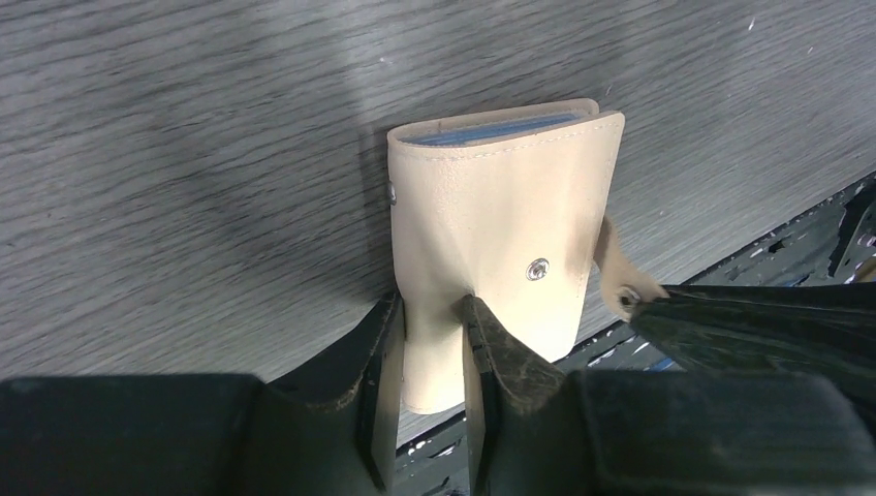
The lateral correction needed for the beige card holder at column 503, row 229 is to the right.
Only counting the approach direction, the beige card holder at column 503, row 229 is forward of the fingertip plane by 8 mm.
